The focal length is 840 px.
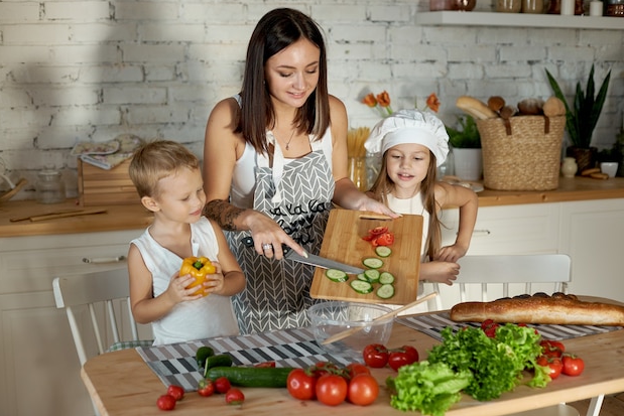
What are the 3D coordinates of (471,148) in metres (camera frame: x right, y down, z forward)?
(0.77, -0.29, 4.06)

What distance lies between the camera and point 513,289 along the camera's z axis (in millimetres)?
3816

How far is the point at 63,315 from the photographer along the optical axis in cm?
314

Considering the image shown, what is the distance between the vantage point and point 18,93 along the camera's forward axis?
3.44 meters

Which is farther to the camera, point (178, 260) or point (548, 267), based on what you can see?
point (548, 267)

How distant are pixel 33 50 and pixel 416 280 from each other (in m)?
2.07

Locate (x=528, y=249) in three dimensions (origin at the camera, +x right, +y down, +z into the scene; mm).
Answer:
(973, 186, 3785)

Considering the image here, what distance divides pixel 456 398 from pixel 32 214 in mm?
2109

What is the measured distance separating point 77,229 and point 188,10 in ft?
3.66

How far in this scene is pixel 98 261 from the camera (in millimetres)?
3120

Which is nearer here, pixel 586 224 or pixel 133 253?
pixel 133 253

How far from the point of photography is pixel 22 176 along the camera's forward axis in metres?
3.51

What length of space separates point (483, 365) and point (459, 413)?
0.36ft

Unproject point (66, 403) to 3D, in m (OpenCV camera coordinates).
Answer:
(-0.93, 0.74, 3.20)

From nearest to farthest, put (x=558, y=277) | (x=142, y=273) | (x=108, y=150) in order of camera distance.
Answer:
1. (x=142, y=273)
2. (x=558, y=277)
3. (x=108, y=150)

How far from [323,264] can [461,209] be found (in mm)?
1183

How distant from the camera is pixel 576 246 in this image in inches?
153

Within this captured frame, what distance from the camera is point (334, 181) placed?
268cm

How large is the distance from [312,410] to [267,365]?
0.69ft

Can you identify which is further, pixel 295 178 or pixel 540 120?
pixel 540 120

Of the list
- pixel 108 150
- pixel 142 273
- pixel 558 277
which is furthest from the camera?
pixel 108 150

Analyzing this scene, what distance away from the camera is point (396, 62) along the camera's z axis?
4.04m

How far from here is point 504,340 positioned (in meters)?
1.76
